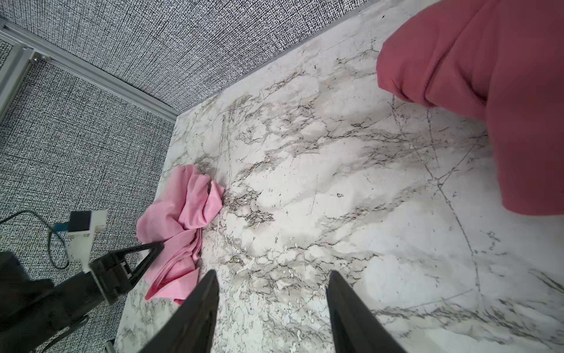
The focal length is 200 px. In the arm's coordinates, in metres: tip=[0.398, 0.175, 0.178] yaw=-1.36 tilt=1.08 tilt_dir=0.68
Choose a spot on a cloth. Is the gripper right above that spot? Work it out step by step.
Cloth: at (186, 207)
Spot straight below the gripper: (372, 274)
Offset right in the picture ≈ -0.327 m
Offset up in the picture ≈ 0.114 m
Picture right, in the arm's axes = (cos(yaw), sin(yaw)) = (cos(-1.36), sin(-1.36)) = (0.209, -0.978)
Picture up, in the arm's axes = (-sin(yaw), cos(yaw)) = (0.978, 0.209)
Move = offset right × picture right + offset up × picture up = -0.327 × (0.209, -0.978) + 0.114 × (0.978, 0.209) = (0.043, 0.344) m
Goal = tip + move = (0.398, 0.175) + (0.043, 0.344) = (0.441, 0.519) m
Distance to move = √(0.043² + 0.344²) = 0.347 m
Lined up (within 0.02 m)? 0.347 ≥ 0.02, so no
